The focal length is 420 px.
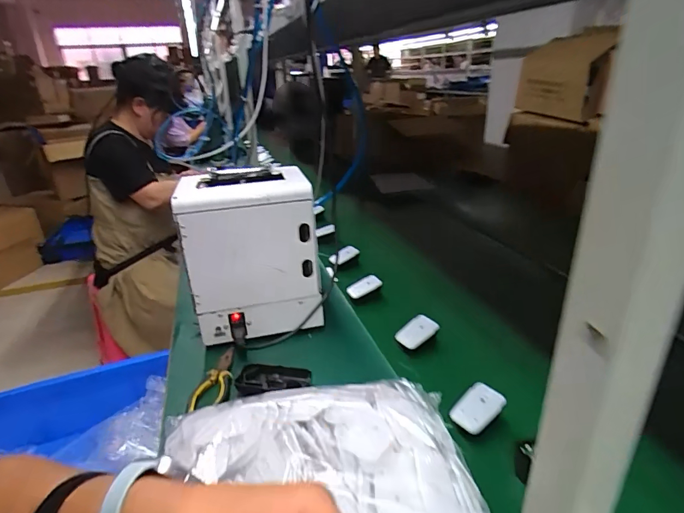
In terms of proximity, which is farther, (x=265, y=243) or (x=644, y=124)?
(x=265, y=243)

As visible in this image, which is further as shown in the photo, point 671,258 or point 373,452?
point 373,452

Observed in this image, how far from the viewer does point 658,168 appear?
0.184 metres

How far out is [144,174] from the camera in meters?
1.405

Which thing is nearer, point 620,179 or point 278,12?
point 620,179

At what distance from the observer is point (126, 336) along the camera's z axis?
5.127 ft

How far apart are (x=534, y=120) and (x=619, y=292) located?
1.792 meters

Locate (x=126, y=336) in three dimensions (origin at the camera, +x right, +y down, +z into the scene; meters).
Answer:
(-0.800, 0.297, 1.563)

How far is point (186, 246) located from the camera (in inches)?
26.50

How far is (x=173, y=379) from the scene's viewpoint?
79.6 centimetres

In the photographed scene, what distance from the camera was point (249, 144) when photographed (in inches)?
96.39

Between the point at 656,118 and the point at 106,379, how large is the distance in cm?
102.5

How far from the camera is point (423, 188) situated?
1596 millimetres

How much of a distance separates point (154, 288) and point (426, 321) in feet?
3.564

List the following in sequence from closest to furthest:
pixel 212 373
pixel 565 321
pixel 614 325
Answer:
pixel 614 325 → pixel 565 321 → pixel 212 373

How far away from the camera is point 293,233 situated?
69.5 cm

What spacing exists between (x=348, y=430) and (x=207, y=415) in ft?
0.594

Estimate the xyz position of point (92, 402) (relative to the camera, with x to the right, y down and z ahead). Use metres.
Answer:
(-0.542, 0.317, 0.912)

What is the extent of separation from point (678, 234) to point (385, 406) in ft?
1.193

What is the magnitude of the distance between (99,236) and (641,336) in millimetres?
1650

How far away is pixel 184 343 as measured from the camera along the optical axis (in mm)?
810

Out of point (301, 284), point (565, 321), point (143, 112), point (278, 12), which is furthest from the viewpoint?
point (143, 112)

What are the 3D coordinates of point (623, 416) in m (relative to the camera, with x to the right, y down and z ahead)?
(0.159, 0.091, 0.238)
